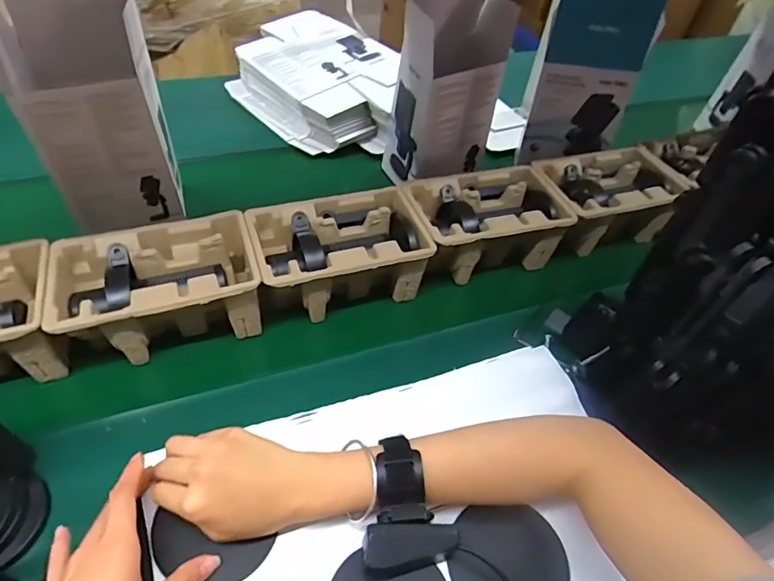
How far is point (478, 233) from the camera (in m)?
0.68
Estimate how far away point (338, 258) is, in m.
0.62
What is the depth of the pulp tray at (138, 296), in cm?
60.7
